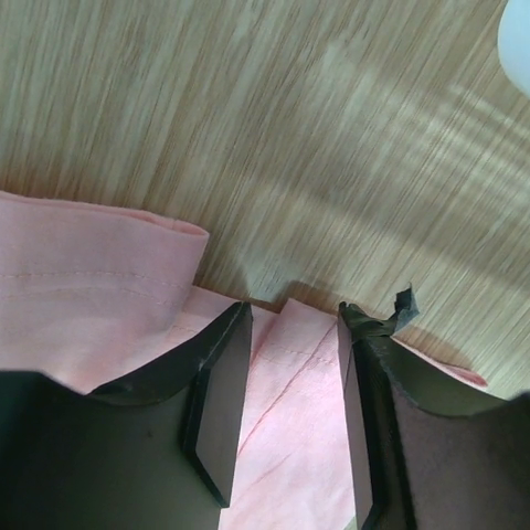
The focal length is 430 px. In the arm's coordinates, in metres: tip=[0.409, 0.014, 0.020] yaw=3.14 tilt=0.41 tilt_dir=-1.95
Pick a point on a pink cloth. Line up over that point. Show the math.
Pink cloth: at (73, 292)
Going straight down, the gripper lands at: (292, 309)
Offset right in the image: about -0.068 m
Offset up in the image: about 0.016 m
Image right, in the arm's axes = (cos(yaw), sin(yaw)) = (cos(3.14), sin(3.14)) = (-1.000, 0.002)
Image up, in the arm's axes = (-sin(yaw), cos(yaw)) = (-0.002, -1.000)
Move = offset right * image right + offset up * image up = -0.068 * (-1.000, 0.002) + 0.016 * (-0.002, -1.000) = (0.068, -0.016) m
Target = tip + move = (0.409, 0.014) + (0.068, -0.016) = (0.477, -0.002) m
Distance to move = sqrt(0.068^2 + (-0.016)^2) = 0.070 m
Lined up to begin with (within 0.02 m)? 0.070 >= 0.02, so no
